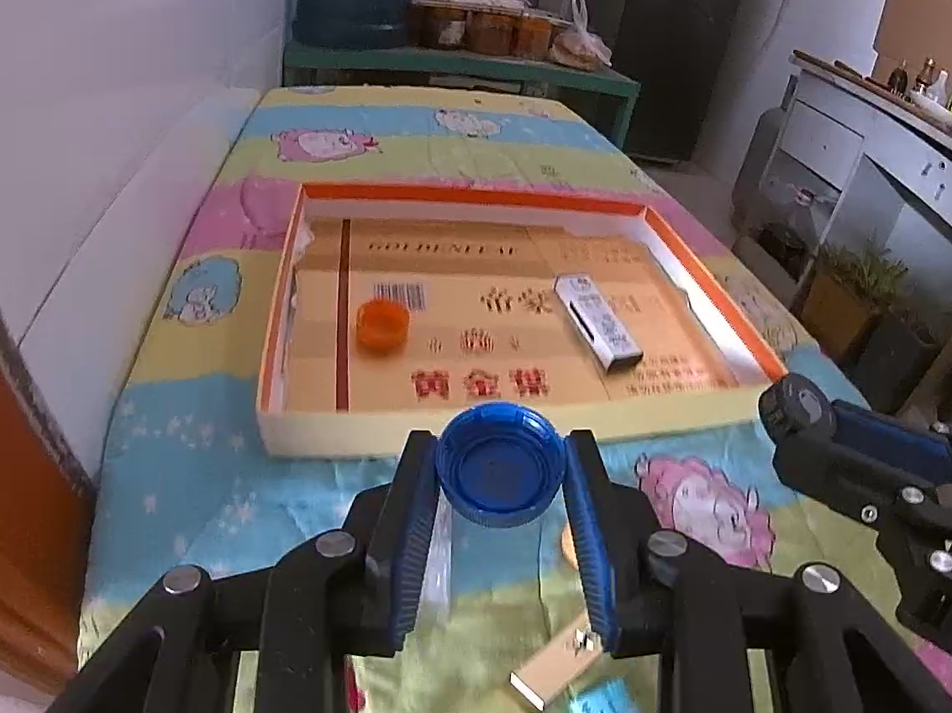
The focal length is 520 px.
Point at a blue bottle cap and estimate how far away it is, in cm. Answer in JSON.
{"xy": [499, 465], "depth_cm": 12.3}
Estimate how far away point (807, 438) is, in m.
0.134
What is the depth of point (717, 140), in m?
2.295
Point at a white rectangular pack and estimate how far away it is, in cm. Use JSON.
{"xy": [598, 331], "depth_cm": 31.7}
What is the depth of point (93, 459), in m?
0.188
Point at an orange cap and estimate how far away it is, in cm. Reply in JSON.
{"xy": [381, 327], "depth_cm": 28.3}
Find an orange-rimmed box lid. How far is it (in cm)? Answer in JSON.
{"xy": [476, 369], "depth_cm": 28.7}
